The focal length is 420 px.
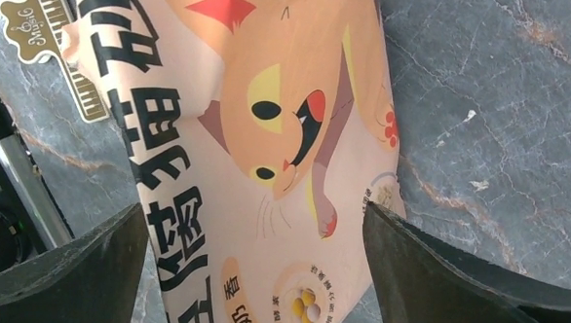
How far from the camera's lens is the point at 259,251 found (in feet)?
0.528

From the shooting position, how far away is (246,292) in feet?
0.504

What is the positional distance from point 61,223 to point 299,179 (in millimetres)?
271

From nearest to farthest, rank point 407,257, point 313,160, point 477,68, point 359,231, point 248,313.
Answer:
point 407,257 < point 248,313 < point 313,160 < point 359,231 < point 477,68

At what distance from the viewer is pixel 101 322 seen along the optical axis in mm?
102

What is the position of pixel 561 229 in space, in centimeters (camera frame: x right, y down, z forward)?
(17.9, 4.4, 28.2)

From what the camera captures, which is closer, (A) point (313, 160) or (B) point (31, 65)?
(A) point (313, 160)

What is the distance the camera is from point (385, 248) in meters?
0.126

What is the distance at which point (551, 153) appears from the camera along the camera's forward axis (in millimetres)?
267

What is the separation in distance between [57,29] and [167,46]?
0.700ft

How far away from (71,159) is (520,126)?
1.061 feet

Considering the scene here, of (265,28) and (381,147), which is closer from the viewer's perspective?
(265,28)

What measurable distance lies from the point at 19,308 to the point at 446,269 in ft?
0.265

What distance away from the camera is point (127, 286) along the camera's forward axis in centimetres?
12.2

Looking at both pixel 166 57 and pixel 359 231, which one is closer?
pixel 166 57

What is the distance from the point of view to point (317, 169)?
0.618ft

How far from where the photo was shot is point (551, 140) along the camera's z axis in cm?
26.5

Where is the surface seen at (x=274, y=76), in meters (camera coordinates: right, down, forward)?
(-0.004, -0.032, 0.157)

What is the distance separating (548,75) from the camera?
253 mm

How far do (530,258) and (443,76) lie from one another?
140mm

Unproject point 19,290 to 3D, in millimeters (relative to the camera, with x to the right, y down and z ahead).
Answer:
(-48, 24, 73)

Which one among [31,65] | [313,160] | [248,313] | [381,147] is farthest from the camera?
[31,65]

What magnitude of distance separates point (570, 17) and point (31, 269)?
11.13 inches
